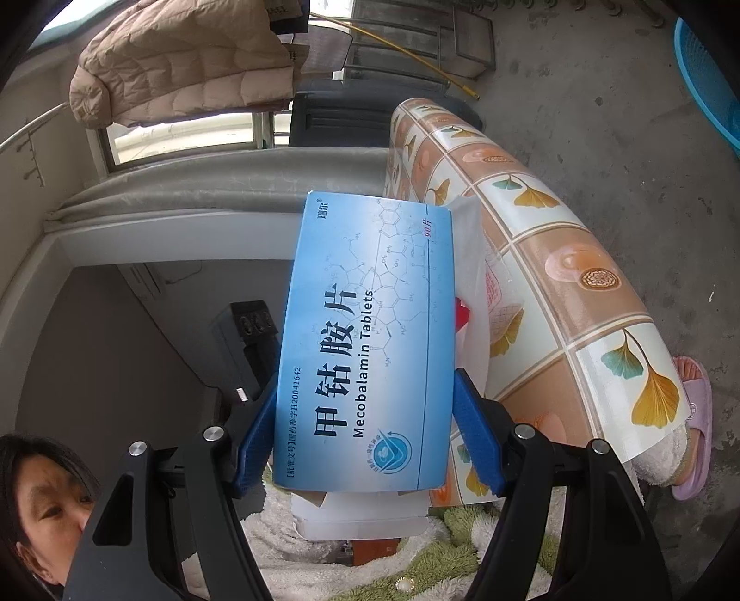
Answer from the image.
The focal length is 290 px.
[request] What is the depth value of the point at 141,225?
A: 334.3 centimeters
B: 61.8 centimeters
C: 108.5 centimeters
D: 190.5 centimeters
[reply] C
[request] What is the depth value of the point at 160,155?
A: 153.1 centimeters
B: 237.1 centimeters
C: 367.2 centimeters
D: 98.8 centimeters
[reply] A
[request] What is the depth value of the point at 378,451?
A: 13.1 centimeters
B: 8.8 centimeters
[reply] B
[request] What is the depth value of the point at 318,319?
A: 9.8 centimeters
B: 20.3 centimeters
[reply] A
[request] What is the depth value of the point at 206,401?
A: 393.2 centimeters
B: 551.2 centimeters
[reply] A
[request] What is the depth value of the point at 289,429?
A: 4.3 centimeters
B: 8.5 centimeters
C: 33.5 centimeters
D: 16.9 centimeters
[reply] B
